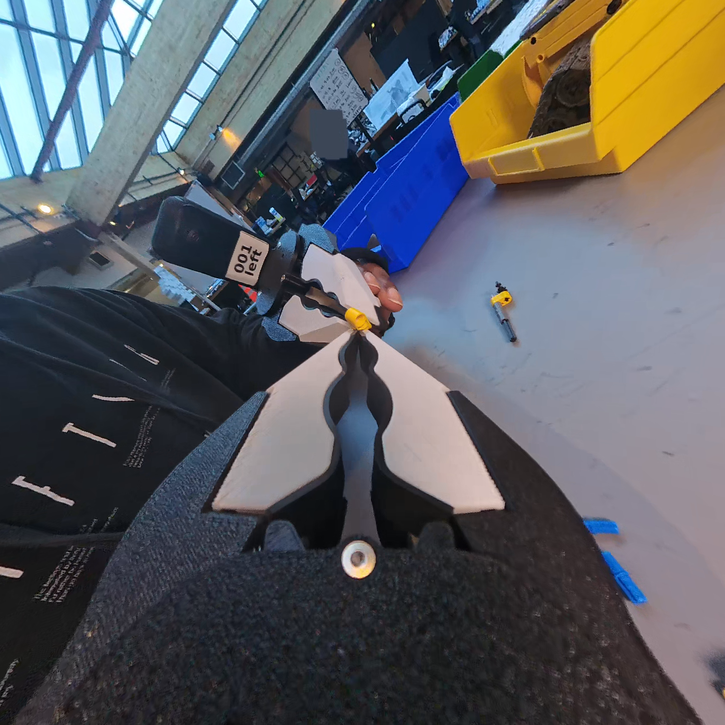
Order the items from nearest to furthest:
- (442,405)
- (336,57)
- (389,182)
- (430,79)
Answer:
(442,405) → (389,182) → (336,57) → (430,79)

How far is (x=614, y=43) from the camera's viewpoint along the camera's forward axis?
20.0 cm

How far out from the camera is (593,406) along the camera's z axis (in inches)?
6.17

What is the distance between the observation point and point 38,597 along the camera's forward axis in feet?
0.531

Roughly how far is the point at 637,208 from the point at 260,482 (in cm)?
30.1

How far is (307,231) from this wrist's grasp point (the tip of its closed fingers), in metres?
0.126

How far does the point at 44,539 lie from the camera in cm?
17.5

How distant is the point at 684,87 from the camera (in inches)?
8.99

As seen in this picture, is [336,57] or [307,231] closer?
[307,231]

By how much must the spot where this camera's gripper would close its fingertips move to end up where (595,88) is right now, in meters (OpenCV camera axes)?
(0.162, -0.176, 0.059)

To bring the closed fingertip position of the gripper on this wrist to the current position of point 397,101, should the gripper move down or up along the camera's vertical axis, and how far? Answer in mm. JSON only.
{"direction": "up", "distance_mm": 1928}

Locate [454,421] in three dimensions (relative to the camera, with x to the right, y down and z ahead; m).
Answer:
(0.026, 0.016, 0.085)

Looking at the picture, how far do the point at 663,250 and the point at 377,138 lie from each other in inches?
99.82

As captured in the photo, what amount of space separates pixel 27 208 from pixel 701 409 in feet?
20.673

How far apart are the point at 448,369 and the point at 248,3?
7.792 meters

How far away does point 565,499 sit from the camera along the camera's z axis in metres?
0.065

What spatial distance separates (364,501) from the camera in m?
0.221

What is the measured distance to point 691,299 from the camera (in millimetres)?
156

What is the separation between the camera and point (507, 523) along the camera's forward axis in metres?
0.061

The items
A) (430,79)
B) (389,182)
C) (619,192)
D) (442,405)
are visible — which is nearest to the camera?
(442,405)

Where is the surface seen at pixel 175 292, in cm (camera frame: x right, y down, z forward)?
(-241.8, -91.0, 393.1)

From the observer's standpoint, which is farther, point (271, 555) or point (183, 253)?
point (183, 253)

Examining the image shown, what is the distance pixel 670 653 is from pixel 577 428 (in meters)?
0.084

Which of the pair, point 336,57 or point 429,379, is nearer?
point 429,379

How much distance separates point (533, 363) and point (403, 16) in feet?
22.652

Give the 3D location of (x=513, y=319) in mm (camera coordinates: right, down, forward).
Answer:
(116, -33, 234)

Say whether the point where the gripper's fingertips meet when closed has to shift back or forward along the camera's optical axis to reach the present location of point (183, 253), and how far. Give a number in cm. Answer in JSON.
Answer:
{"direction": "forward", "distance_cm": 6.1}
